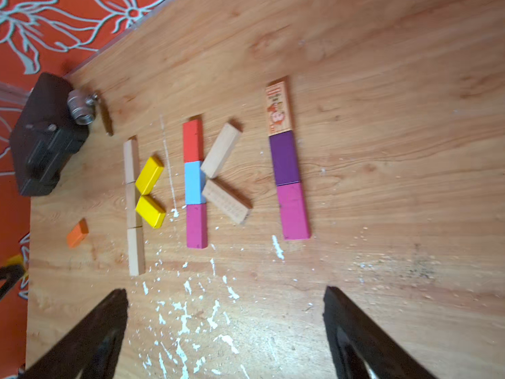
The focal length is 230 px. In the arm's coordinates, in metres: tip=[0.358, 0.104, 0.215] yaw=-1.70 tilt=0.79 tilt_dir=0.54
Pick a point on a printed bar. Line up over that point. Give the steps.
Printed bar: pixel (278, 107)
Going straight down, the gripper lands at: (317, 238)
Offset right in the image ≈ -0.039 m
Offset up in the image ≈ 0.150 m
Image right, in the arm's axes = (cos(yaw), sin(yaw)) = (cos(-1.70), sin(-1.70)) = (-0.129, -0.992)
Image up, in the arm's axes = (-sin(yaw), cos(yaw)) = (0.992, -0.129)
Move = offset right · image right + offset up · image up = -0.039 · (-0.129, -0.992) + 0.150 · (0.992, -0.129) = (0.154, 0.019) m
New position = tip + move = (0.358, 0.104) + (0.154, 0.019) = (0.512, 0.123) m
Distance to move = √(0.154² + 0.019²) = 0.155 m
Already lined up (within 0.02 m)? 0.155 ≥ 0.02, so no
